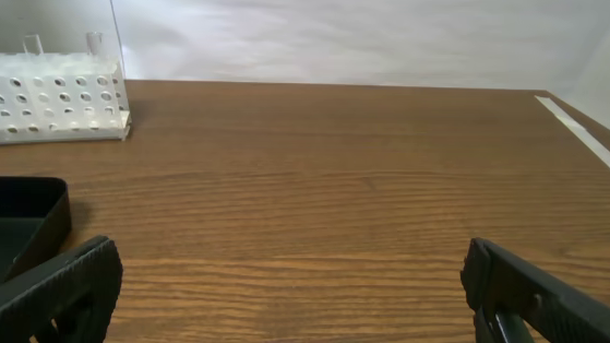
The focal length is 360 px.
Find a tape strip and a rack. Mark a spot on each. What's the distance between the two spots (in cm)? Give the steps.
Tape strip: pixel (593, 145), depth ≈ 52.0 cm
Rack: pixel (37, 97), depth ≈ 40.2 cm
Offset across the image ≈ 73.5 cm
Depth offset = 52.0 − 40.2 = 11.8 cm
Total distance = √(offset across the image² + depth offset²) = √(73.5² + 11.8²) = 74.4 cm
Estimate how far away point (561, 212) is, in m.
0.389
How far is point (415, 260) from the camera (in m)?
0.320
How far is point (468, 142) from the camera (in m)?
0.503
